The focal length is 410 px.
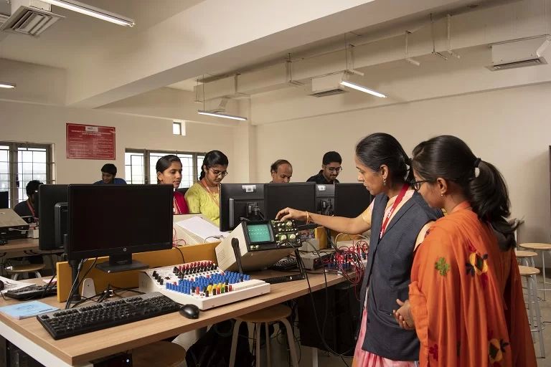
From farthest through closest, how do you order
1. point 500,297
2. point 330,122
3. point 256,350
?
point 330,122 → point 256,350 → point 500,297

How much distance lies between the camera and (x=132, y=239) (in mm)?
1806

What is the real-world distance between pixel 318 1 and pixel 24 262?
4.40 m

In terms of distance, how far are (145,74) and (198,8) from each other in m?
1.12

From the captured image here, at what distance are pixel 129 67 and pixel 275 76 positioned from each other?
2295mm

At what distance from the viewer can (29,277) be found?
4625 mm

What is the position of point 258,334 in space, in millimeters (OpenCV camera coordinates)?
(-91, 816, 2232)

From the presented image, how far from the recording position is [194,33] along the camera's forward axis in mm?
4441

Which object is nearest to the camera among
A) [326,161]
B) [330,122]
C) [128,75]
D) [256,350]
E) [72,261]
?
[72,261]

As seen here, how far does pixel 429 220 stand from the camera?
1400mm

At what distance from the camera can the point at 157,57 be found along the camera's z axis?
4883mm

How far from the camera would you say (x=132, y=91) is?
19.0 feet

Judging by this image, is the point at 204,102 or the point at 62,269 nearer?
the point at 62,269

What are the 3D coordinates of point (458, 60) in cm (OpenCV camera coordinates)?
(263, -177, 596)

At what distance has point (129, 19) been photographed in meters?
3.40

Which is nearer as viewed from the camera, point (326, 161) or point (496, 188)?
point (496, 188)

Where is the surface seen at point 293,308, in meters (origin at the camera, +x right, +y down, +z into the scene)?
(0.12, 0.85, 2.81)

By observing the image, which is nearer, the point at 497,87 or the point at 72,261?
the point at 72,261

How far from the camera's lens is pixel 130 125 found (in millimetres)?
7406

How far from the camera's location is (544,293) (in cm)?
437

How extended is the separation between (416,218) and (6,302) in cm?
169

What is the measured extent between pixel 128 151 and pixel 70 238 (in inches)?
245

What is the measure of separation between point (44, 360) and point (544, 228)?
605 centimetres
